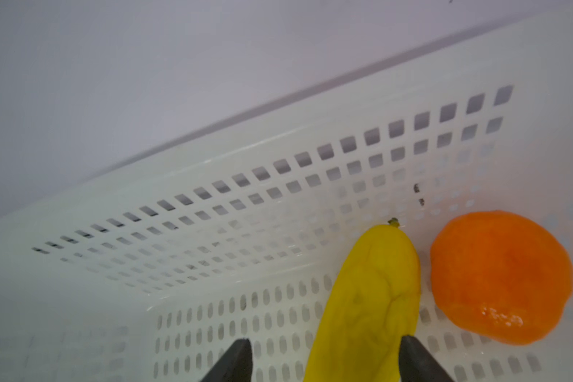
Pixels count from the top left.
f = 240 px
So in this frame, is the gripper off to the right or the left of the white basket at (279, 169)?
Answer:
right
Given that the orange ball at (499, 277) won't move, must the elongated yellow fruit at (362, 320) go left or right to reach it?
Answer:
right
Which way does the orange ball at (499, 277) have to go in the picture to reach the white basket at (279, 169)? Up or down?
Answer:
up
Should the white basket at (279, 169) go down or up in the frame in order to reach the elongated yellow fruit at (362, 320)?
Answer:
down
